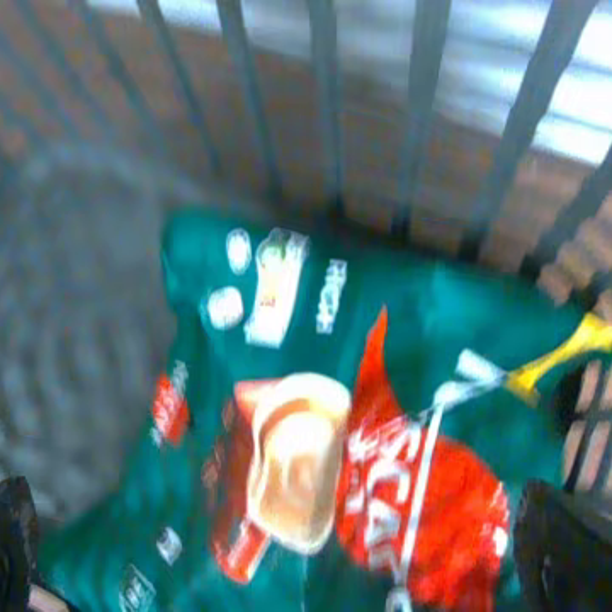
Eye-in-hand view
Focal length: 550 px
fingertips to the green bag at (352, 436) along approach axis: 12 cm
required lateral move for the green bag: right
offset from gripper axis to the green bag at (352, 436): 3 cm to the right, 8 cm down
